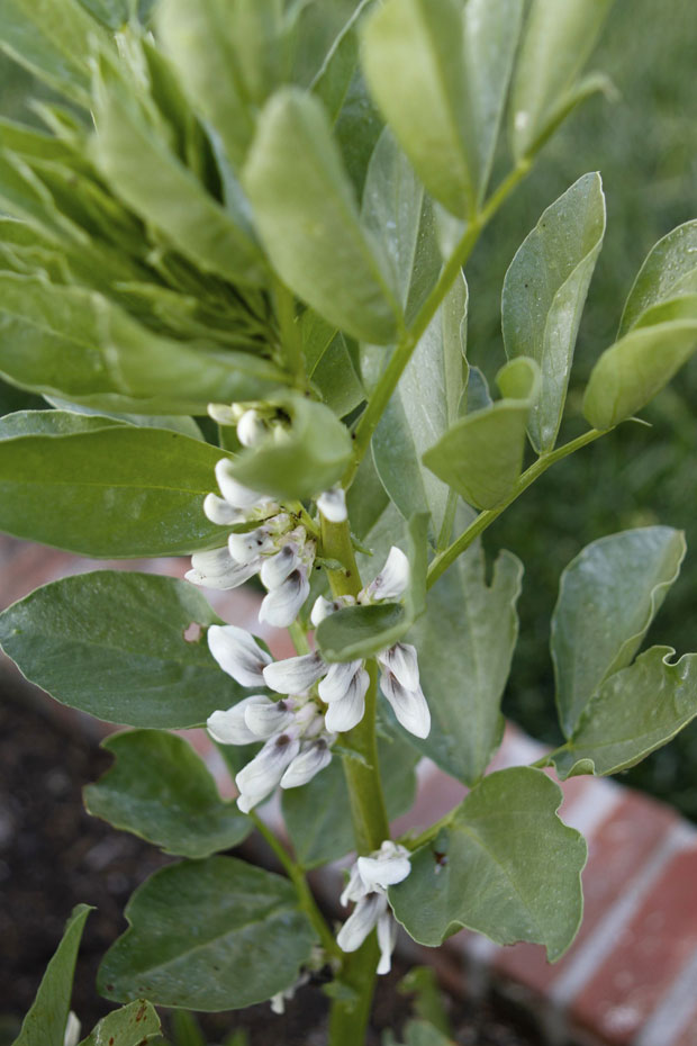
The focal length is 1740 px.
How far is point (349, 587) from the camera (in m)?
0.404
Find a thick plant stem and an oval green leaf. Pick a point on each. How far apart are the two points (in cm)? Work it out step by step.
Thick plant stem: at (496, 512), depth: about 39.4 cm
Oval green leaf: at (209, 938), depth: about 49.0 cm
Gap across the image: about 13.9 cm
Depth gap = 49.0 - 39.4 = 9.6 cm
Distance = sqrt(gap across the image^2 + depth gap^2) = sqrt(13.9^2 + 9.6^2) = 16.9 cm
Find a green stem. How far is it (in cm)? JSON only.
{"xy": [425, 319], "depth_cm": 35.8}
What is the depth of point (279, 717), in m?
0.414
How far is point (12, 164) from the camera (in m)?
0.338
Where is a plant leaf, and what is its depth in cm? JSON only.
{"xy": [553, 297], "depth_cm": 40.9}
